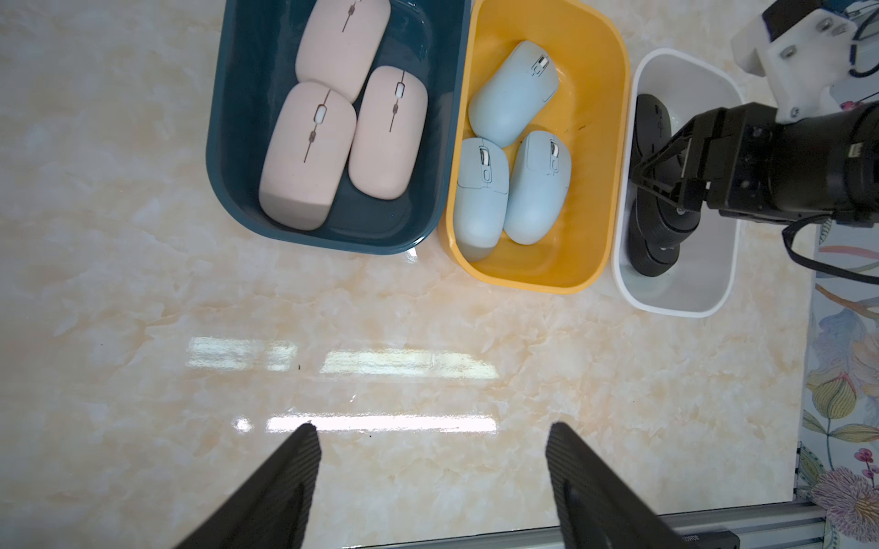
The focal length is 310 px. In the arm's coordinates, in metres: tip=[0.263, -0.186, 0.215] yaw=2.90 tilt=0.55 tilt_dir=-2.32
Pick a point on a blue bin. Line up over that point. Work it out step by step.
Blue bin: at (371, 225)
Spot straight below the gripper: (374, 325)
Offset right in the image ≈ -0.003 m
Offset up in the image ≈ 0.089 m
Image right, in the arm's axes = (cos(yaw), sin(yaw)) = (cos(2.90), sin(2.90)) = (-0.971, 0.239)
Image up, in the arm's axes = (-sin(yaw), cos(yaw)) = (-0.239, -0.971)
Move = offset right × image right + offset up × image up = -0.003 × (-0.971, 0.239) + 0.089 × (-0.239, -0.971) = (-0.018, -0.087) m
New position = tip + move = (0.263, -0.186) + (-0.018, -0.087) = (0.245, -0.273) m
Length of the move = √((-0.018)² + (-0.087)²) = 0.089 m
Lined up before moving (within 0.02 m)? 0.089 ≥ 0.02, so no
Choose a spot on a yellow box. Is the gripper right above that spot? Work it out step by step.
Yellow box: at (556, 266)
Spot straight below the gripper: (374, 325)
Offset right in the image ≈ 0.190 m
Offset up in the image ≈ 0.053 m
Image right, in the arm's axes = (cos(yaw), sin(yaw)) = (cos(2.90), sin(2.90)) = (-0.971, 0.239)
Image up, in the arm's axes = (-sin(yaw), cos(yaw)) = (-0.239, -0.971)
Move = offset right × image right + offset up × image up = 0.190 × (-0.971, 0.239) + 0.053 × (-0.239, -0.971) = (-0.197, -0.006) m
New position = tip + move = (0.263, -0.186) + (-0.197, -0.006) = (0.066, -0.192) m
Length of the move = √((-0.197)² + (-0.006)²) = 0.197 m
Lined up (within 0.02 m)? 0.197 ≥ 0.02, so no
